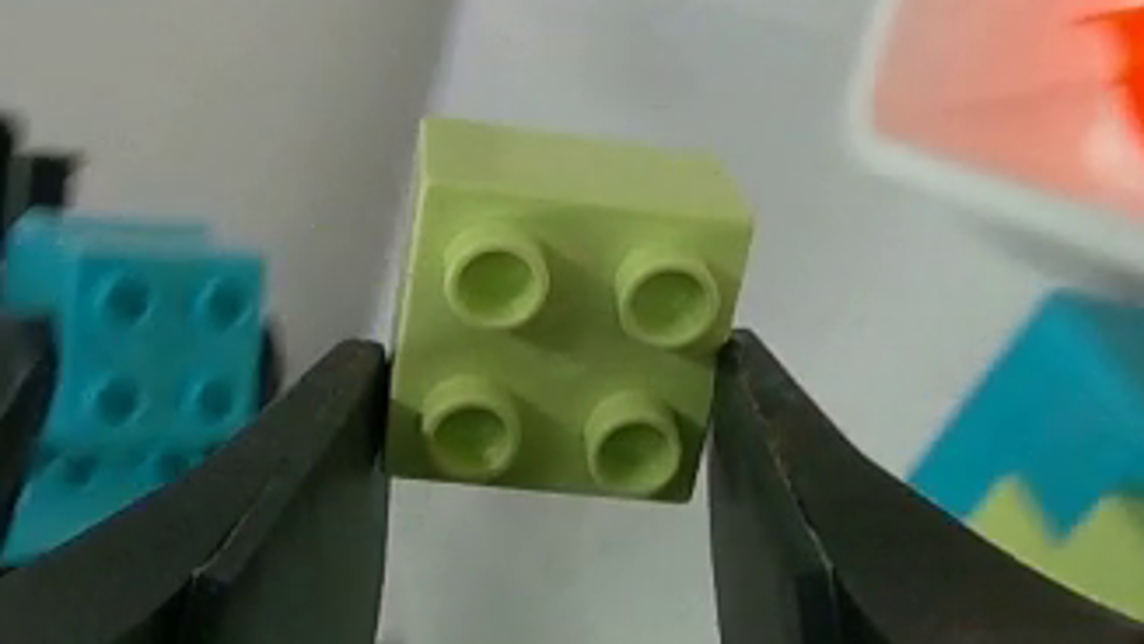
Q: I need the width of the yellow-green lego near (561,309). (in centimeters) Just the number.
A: 3.1
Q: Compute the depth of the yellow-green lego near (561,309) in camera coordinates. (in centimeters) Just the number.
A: 12.9
